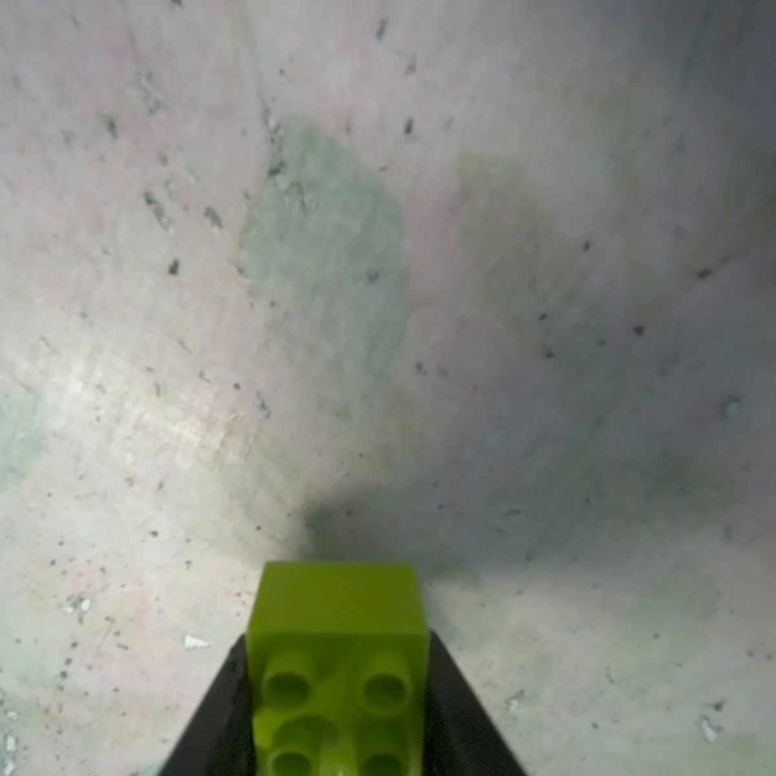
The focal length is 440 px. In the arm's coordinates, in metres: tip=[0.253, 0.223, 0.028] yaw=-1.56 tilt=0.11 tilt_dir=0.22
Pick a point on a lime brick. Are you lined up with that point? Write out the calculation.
Lime brick: at (339, 665)
Spot straight below the gripper: (330, 650)
Error right in the picture: about 0.002 m
Error up in the picture: about 0.011 m, after correcting for the viewing angle (in raw pixels, the point is below the landing spot)
Picture right, in the arm's axes = (cos(yaw), sin(yaw)) = (cos(-1.56), sin(-1.56)) = (0.011, -1.000)
Picture up, in the arm's axes = (-sin(yaw), cos(yaw)) = (1.000, 0.011)
Move = error right * picture right + error up * picture up = 0.002 * (0.011, -1.000) + 0.011 * (1.000, 0.011) = (0.011, -0.002) m
Goal = tip + move = (0.253, 0.223) + (0.011, -0.002) = (0.264, 0.221) m
Distance to move = sqrt(0.011^2 + (-0.002)^2) = 0.011 m
Lined up (within 0.02 m)? 0.011 < 0.02, so yes
